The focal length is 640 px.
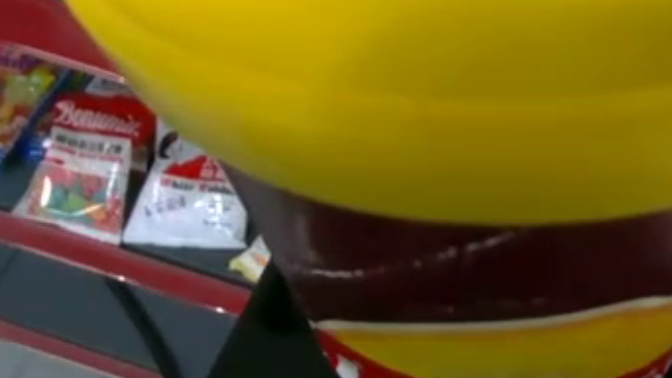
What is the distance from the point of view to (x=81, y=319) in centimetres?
112.8

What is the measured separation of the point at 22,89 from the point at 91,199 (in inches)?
6.86

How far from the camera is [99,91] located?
0.835 m

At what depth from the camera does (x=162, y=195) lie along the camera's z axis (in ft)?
2.518

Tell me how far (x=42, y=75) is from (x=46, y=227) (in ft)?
0.629

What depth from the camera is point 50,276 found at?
116.4 cm

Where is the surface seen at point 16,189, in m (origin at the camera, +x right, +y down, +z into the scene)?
(-0.360, 0.000, 0.804)

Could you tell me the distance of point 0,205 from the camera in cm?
79.8

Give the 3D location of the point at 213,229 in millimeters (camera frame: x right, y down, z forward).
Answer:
(-134, 44, 755)

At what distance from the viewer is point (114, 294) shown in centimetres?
114.3

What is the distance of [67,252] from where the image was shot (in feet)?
2.613

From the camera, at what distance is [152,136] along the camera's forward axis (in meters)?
0.797

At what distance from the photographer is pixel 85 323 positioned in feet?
3.690

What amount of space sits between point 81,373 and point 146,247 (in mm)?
475

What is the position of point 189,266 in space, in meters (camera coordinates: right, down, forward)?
(-0.158, 0.085, 0.753)
